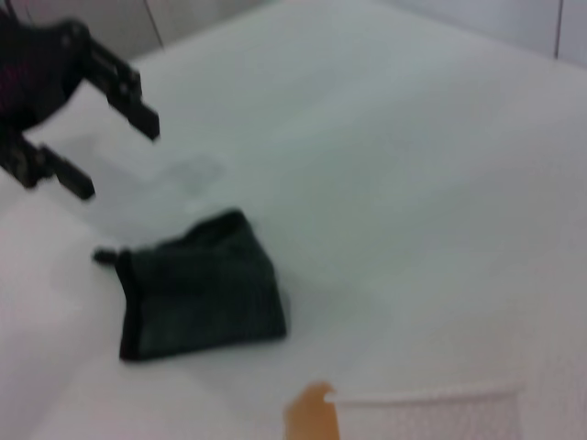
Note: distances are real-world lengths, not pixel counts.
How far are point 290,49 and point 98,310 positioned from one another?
385 millimetres

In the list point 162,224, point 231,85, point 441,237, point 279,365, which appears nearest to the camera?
point 279,365

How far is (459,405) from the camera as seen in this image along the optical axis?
0.911 feet

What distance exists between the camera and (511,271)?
13.24 inches

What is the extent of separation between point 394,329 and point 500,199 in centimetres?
13.3

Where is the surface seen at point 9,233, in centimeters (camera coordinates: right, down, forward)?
(-23.9, 0.9, 46.2)

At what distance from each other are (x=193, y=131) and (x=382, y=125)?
182mm

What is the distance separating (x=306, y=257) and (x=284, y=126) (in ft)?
0.584

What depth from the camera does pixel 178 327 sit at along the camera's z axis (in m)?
0.337

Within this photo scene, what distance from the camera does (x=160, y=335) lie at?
33.5 centimetres

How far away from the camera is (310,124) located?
0.506 meters

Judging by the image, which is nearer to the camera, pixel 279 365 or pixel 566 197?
pixel 279 365

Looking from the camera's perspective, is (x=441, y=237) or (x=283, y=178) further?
(x=283, y=178)

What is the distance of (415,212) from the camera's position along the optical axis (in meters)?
0.392

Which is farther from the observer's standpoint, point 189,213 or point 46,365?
point 189,213

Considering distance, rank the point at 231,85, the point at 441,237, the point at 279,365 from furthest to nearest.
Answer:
the point at 231,85
the point at 441,237
the point at 279,365

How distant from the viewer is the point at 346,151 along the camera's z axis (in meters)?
0.463

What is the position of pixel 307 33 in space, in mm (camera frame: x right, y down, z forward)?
(10, -223, 659)

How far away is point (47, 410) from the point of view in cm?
32.1

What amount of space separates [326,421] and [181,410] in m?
0.081

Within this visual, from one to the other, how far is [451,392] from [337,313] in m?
0.081

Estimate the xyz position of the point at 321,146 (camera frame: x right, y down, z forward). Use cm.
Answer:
(1.9, -6.6, 47.7)

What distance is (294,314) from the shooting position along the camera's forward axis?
0.340 m
